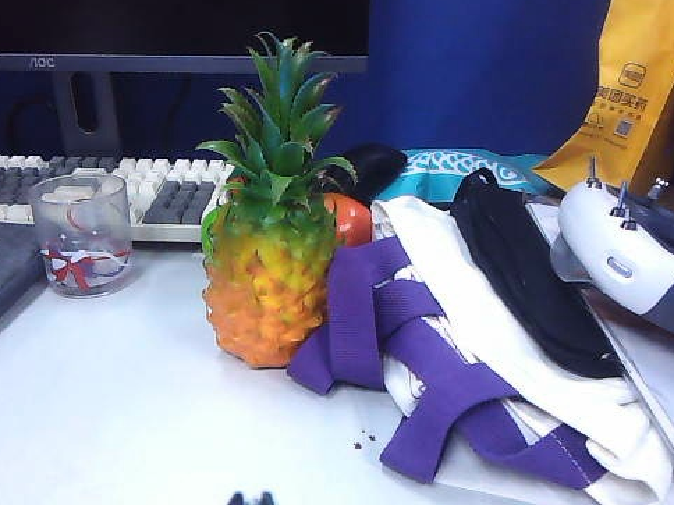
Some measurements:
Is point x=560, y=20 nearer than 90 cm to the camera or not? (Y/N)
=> Y
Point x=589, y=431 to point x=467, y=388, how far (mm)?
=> about 65 mm
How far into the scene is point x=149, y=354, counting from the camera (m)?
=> about 0.467 m
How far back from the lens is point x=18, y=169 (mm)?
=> about 686 mm
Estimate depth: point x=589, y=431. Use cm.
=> about 33.9 cm
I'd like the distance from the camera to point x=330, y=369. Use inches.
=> about 16.5 in
